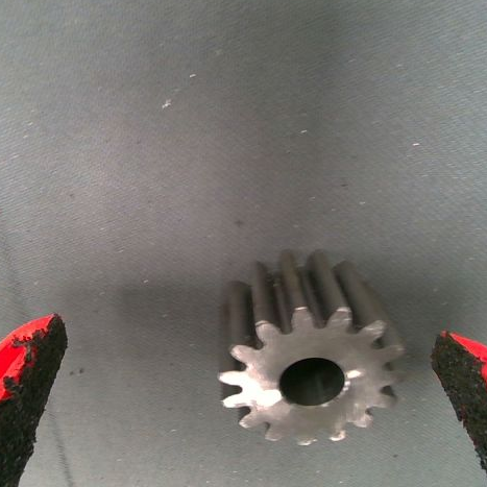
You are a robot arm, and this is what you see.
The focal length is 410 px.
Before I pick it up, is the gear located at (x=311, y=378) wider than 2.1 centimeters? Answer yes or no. yes
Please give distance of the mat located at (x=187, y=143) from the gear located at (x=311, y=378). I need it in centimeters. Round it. 6 centimeters
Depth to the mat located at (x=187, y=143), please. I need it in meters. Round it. 0.09 meters
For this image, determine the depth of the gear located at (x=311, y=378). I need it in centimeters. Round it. 9 centimeters
